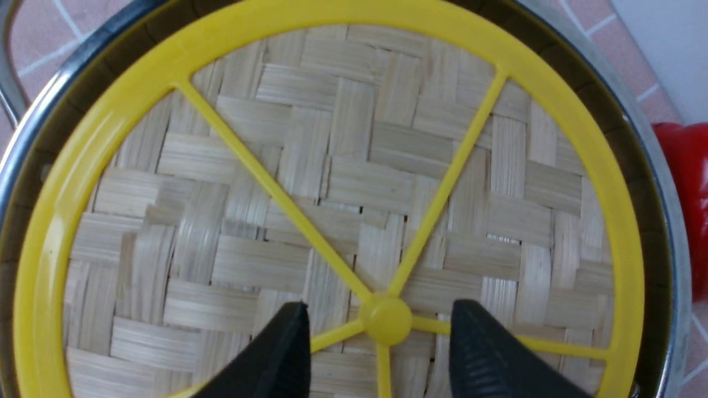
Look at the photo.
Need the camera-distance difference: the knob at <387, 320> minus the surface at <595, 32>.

-4.5in

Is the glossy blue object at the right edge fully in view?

It's red, not blue, and only partly in view.

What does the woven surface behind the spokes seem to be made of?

It seems to be made of flat strips of bamboo or a similar plant material.

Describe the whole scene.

A round woven panel with a yellow rim and spokes meeting at a round hub sits inside a shiny metal-rimmed container. Two dark gripper fingers reach in from the bottom edge. A glossy red object is partly visible at the right, and a tiled surface shows around the container.

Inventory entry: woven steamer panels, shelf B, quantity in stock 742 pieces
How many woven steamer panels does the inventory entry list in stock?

742 pieces

